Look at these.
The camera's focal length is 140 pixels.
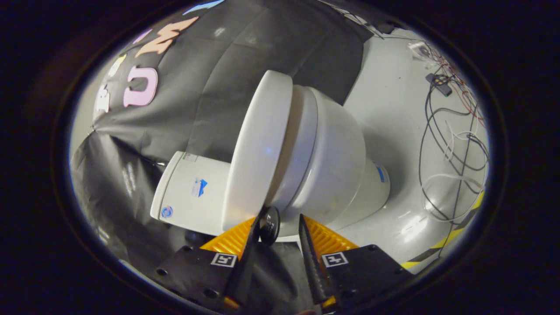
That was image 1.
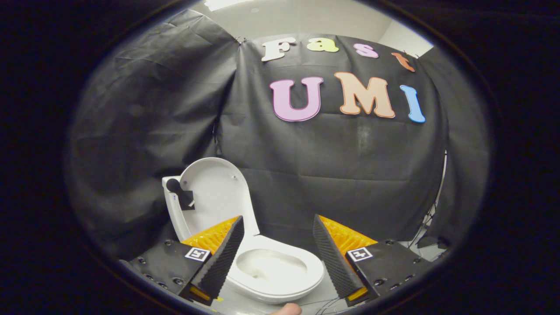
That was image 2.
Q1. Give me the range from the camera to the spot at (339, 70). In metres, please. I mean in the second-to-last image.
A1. 0.52

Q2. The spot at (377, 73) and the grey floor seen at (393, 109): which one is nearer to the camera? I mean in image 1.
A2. grey floor seen at (393, 109)

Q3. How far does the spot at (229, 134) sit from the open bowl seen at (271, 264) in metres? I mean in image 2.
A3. 0.82

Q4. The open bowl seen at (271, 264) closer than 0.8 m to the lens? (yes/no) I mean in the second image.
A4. yes

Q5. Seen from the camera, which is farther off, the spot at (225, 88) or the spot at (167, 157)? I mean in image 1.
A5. spot at (167, 157)

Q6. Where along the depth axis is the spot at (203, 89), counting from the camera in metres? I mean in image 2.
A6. 0.64

